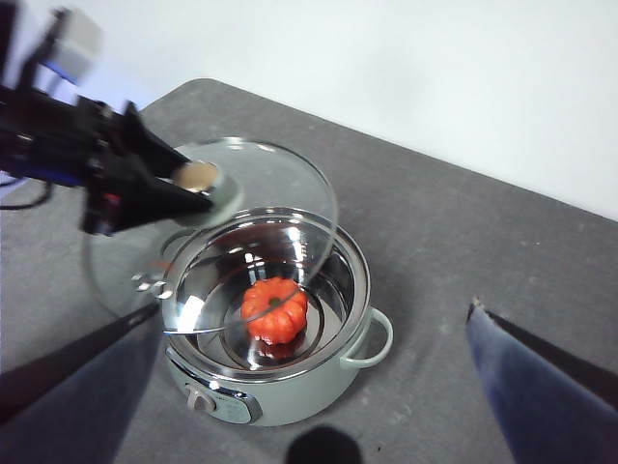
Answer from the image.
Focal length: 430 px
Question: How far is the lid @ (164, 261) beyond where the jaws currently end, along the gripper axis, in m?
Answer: approx. 0.359 metres

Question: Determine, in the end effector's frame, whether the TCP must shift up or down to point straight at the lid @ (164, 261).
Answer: down

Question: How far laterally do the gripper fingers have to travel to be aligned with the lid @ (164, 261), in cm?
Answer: left by 18.1 centimetres

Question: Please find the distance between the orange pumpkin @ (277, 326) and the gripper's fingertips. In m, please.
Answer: approx. 0.389 metres

